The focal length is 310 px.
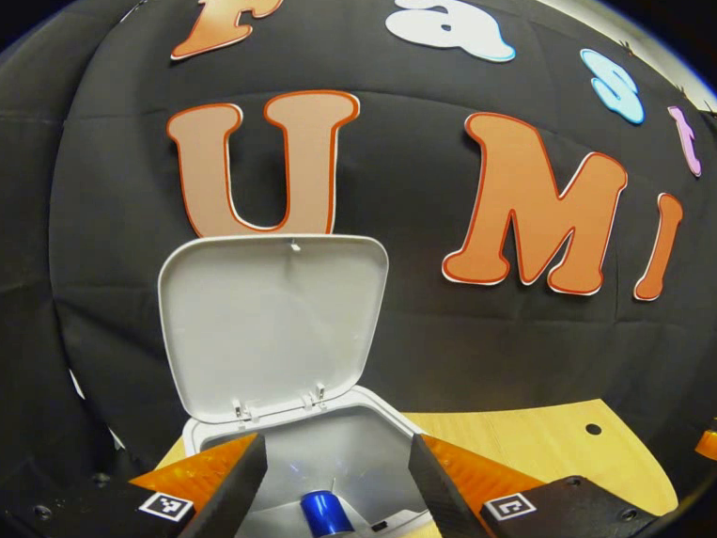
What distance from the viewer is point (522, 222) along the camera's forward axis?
1.465 ft

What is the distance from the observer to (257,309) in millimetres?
241

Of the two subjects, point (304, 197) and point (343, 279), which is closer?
point (343, 279)

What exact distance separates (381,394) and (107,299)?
641 mm

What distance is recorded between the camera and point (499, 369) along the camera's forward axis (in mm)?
575

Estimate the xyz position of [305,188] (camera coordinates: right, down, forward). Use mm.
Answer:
(-75, -135, 423)

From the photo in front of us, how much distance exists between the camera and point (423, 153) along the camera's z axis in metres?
0.42

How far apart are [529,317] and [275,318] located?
1.621 ft

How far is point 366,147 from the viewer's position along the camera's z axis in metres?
0.42

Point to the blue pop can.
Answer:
(325, 514)

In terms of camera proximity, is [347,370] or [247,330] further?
[347,370]

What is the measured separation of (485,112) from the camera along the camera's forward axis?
0.40 m

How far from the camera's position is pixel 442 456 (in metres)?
0.11

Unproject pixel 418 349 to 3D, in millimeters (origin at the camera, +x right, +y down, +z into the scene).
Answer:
(117, 173, 551)

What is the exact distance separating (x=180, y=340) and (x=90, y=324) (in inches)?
20.17

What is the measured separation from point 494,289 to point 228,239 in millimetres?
452

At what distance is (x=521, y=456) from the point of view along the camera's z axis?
0.49 metres
